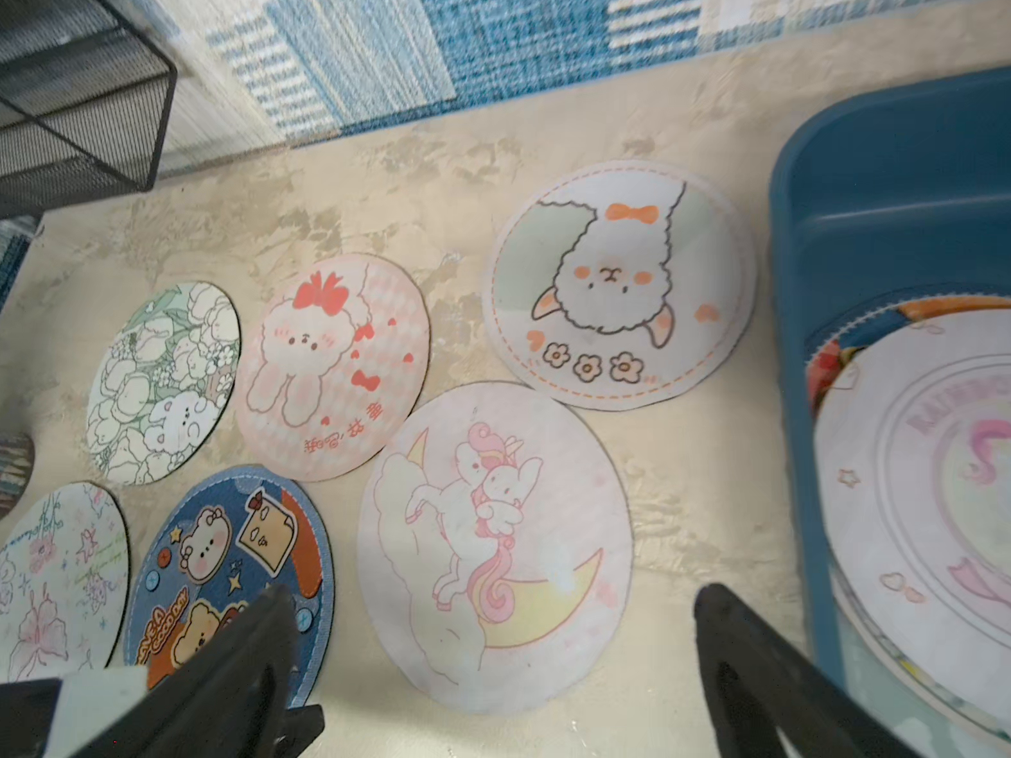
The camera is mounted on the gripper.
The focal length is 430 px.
Which half of the picture would contain the curled pink coaster at pixel <334, 352>, right or left, after a flip that keeps the left and right edges where they are? left
Suppose a fan blew on the curled pink coaster at pixel <334, 352> from the side that faces away from the centre of the picture. Which way would it get pushed, right or left? right
